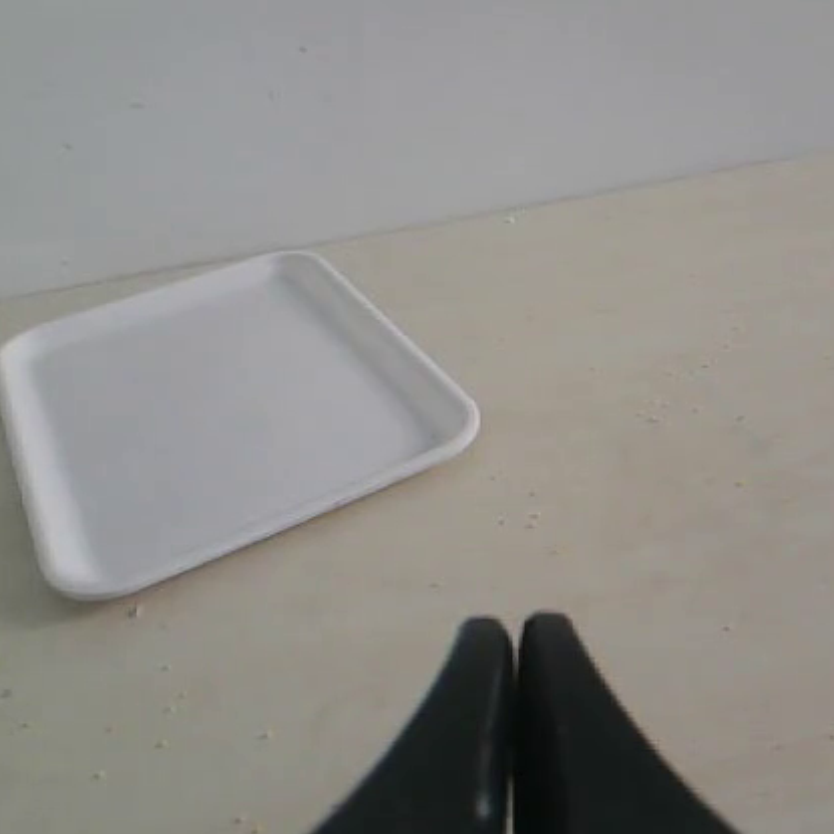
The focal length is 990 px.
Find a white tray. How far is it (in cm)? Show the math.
Position in the image: (187, 419)
Edge pixels: (19, 481), (417, 348)
Size in the image = √((417 - 19)² + (481 - 348)²) = 420 px
True size ≈ 19.9 cm
Distance from the camera = focal length · true size / size in the image = 990 · 19.9 / 420 = 46.9 cm
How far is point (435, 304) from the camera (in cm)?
58.3
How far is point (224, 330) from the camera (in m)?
0.578
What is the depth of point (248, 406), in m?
0.507
